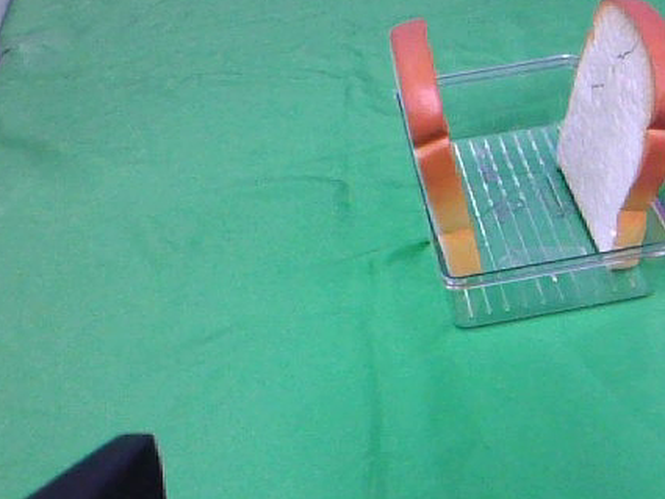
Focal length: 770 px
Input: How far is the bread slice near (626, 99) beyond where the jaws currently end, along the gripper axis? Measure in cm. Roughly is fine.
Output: Around 32cm forward.
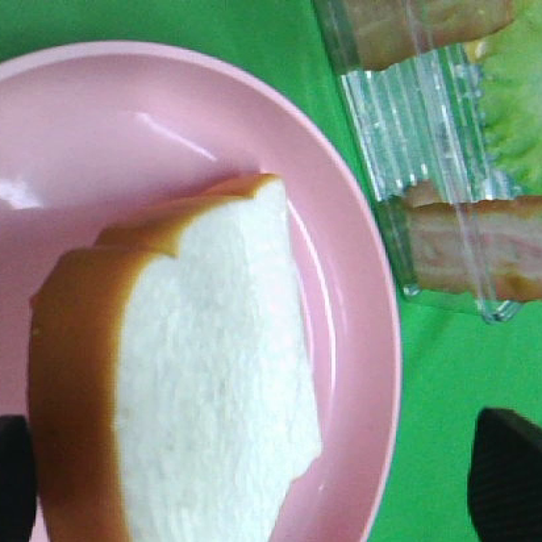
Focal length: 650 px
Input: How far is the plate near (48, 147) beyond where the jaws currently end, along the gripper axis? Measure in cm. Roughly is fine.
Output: Around 9cm forward.
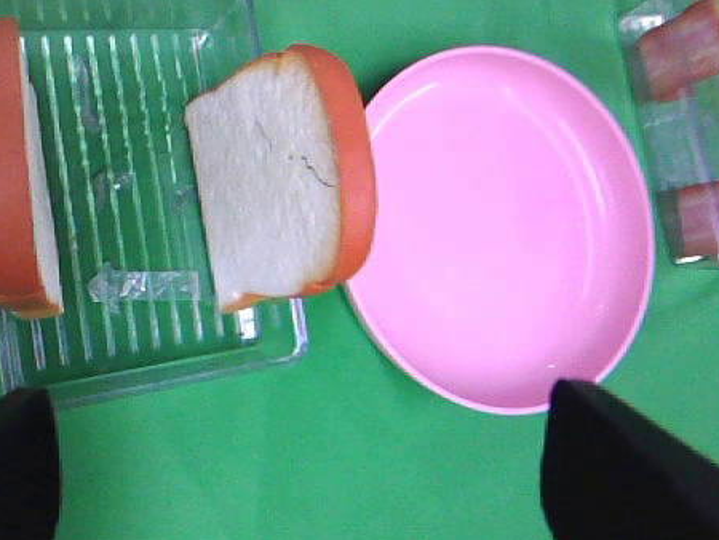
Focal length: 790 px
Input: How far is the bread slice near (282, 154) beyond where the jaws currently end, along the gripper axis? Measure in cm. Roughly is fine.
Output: Around 21cm forward.
